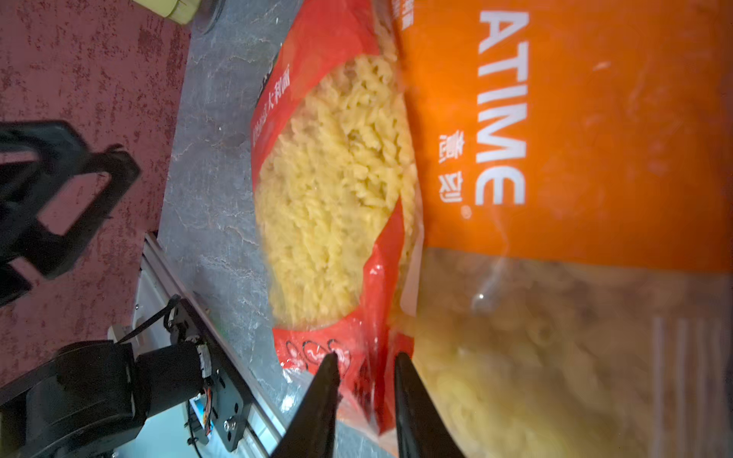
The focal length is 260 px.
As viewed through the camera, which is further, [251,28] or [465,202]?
[251,28]

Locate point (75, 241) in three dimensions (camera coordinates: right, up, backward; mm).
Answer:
(-170, -11, -152)

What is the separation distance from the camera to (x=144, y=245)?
19.81 inches

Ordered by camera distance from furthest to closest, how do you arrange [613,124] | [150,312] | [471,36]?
[150,312] → [471,36] → [613,124]

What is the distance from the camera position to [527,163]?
0.087m

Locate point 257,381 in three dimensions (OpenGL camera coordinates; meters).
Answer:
(-0.110, -0.156, -0.271)

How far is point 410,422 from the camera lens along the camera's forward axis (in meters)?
0.065

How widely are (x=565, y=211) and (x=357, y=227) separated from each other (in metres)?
0.074

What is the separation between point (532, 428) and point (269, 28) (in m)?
0.363

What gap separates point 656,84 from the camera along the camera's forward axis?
0.242ft

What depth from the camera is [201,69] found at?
14.87 inches

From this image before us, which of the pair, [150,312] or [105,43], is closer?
[105,43]

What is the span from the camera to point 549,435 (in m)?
0.088

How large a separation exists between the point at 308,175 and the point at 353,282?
6.0cm

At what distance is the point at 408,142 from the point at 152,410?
34.7cm

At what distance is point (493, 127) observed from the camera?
0.093 meters

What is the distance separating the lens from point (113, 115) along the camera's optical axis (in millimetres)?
416
